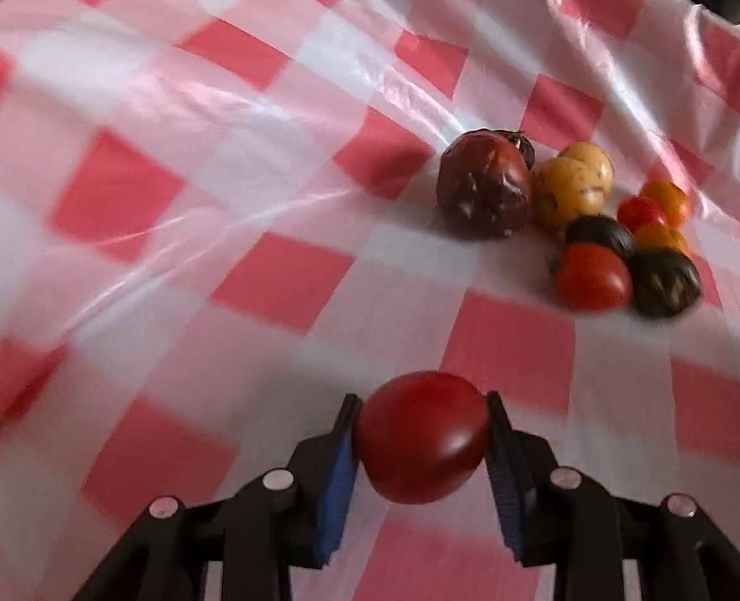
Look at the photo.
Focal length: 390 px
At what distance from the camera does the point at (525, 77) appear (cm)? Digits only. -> 24
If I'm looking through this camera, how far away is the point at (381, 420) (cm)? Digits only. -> 10
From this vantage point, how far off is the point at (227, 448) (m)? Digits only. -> 0.13
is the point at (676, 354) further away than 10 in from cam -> no
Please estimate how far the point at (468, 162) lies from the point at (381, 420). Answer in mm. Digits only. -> 134
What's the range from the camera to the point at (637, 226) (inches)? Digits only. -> 8
